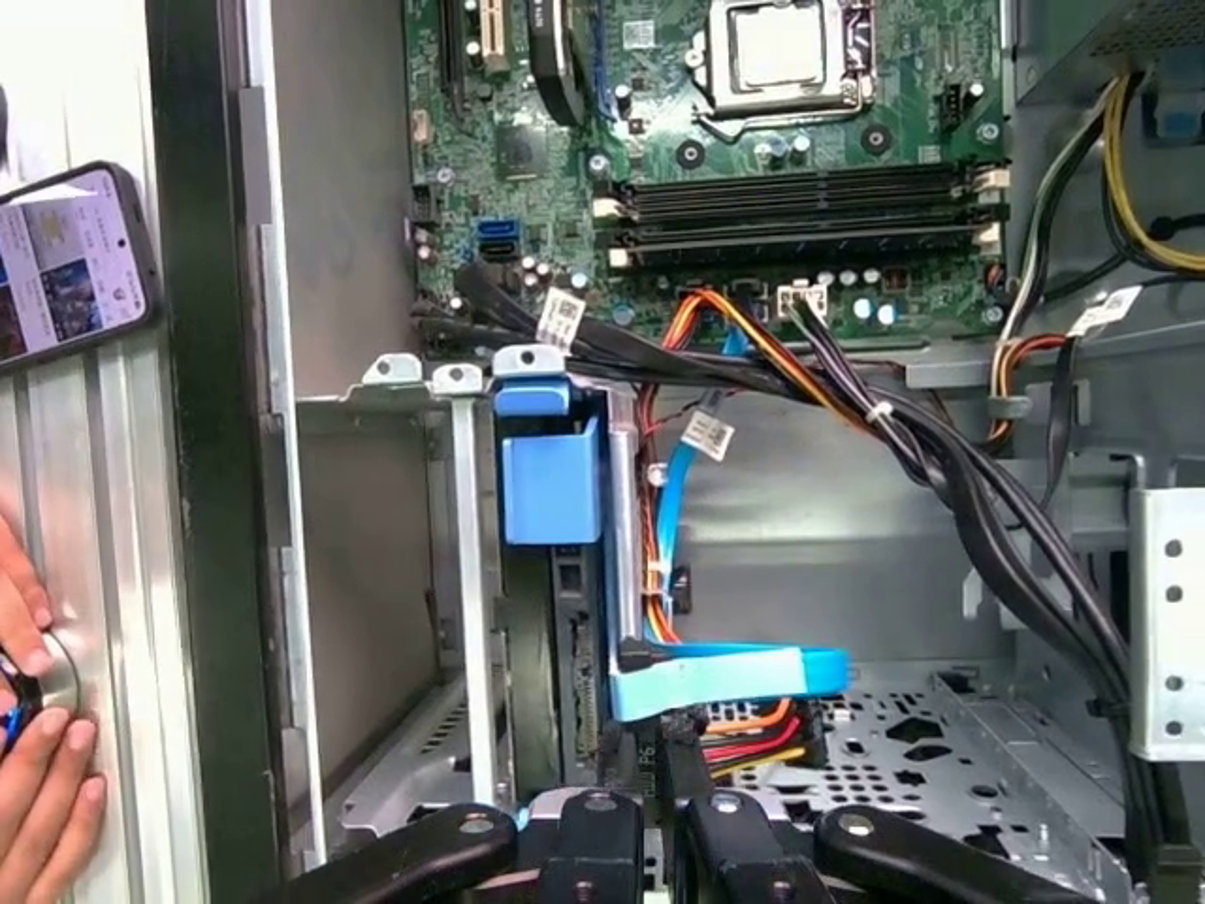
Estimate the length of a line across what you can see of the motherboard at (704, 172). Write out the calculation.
True size ≈ 23.9 cm
Opposite edges: (413, 172), (1006, 172)
Size in pixels = 1006 - 413 = 593 px
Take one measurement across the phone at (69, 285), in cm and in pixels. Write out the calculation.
True size ≈ 8.0 cm
Opposite edges: (42, 181), (86, 346)
Size in pixels = √((86 - 42)² + (346 - 181)²) = 171 px
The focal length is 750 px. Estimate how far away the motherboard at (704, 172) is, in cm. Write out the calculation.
Distance = focal length · true size / size in pixels = 750 · 23.9 / 593 = 30.2 cm
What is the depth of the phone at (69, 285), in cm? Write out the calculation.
Distance = focal length · true size / size in pixels = 750 · 8.0 / 171 = 35.1 cm
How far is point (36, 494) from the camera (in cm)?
37.1
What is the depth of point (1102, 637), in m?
0.20
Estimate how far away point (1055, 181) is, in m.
0.29
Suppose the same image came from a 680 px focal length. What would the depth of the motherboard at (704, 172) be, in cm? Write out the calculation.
Distance = focal length · true size / size in pixels = 680 · 23.9 / 593 = 27.4 cm
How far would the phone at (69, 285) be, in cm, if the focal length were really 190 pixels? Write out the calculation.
Distance = focal length · true size / size in pixels = 190 · 8.0 / 171 = 8.9 cm
